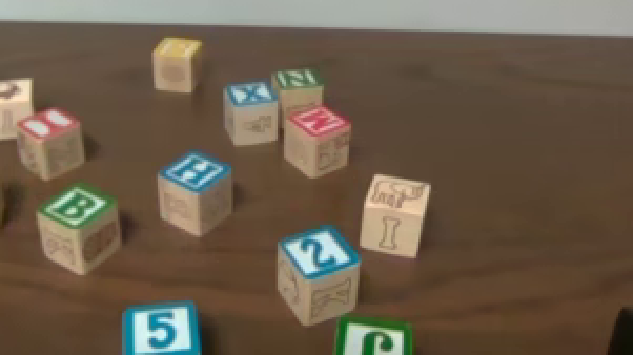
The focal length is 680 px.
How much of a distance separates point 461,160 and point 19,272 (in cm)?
27.2

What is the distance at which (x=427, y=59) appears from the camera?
1.862ft

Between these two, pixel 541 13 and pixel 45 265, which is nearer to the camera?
pixel 45 265

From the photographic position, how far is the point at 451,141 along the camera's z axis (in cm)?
46.4

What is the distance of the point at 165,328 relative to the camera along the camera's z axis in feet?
0.907

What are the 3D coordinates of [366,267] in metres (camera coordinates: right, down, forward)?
(0.025, 0.046, 0.358)

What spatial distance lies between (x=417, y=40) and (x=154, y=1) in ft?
0.769

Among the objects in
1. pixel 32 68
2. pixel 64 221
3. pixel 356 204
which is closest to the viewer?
pixel 64 221

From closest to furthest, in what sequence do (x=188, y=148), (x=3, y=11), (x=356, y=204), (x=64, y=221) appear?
(x=64, y=221)
(x=356, y=204)
(x=188, y=148)
(x=3, y=11)

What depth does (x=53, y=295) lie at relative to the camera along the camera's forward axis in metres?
0.327

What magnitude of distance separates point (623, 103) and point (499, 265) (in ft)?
0.737

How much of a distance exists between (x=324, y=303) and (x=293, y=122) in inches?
5.28

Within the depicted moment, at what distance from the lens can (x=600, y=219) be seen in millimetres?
404

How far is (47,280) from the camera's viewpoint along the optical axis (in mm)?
335

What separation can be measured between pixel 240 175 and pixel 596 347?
0.210 m

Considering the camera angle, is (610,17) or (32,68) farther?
(610,17)

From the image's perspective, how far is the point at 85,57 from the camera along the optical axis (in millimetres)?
539

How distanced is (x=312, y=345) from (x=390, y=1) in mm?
370

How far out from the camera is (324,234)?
33.2 cm

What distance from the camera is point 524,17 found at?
0.608m

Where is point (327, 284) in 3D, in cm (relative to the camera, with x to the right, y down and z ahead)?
(0.4, 4.8, 31.3)

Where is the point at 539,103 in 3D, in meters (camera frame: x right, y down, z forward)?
(0.161, -0.055, 0.515)
